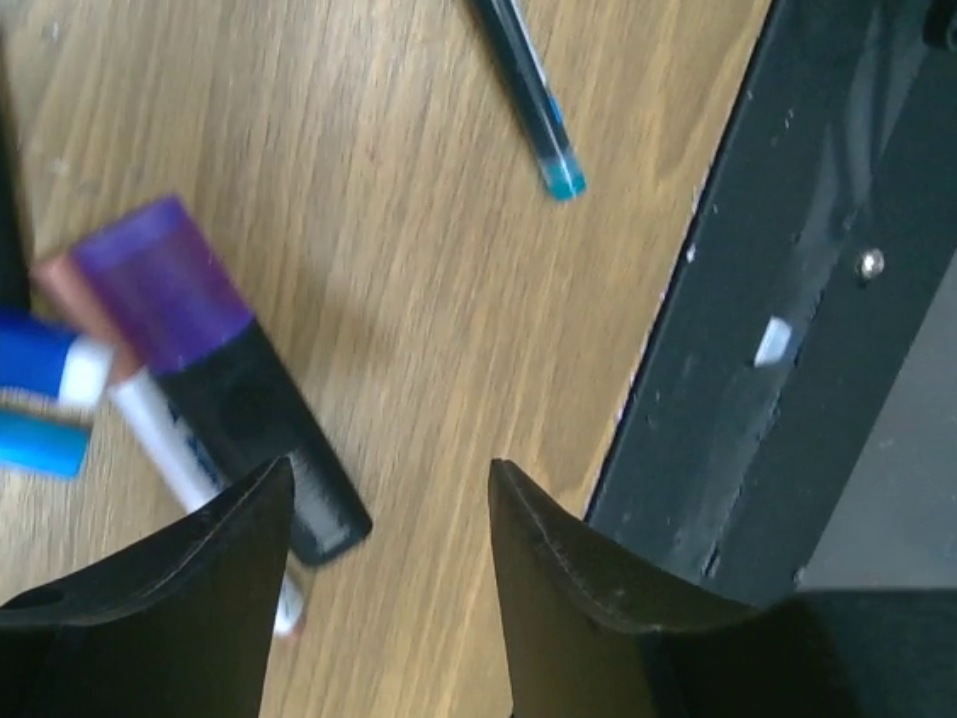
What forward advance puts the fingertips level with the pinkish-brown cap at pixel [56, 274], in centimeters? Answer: 2.8 cm.
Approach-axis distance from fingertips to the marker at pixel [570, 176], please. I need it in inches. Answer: 3.0 in.
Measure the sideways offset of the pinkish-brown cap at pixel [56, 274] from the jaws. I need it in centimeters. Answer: Left: 7.1 cm.
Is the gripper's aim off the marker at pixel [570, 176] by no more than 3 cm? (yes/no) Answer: No.
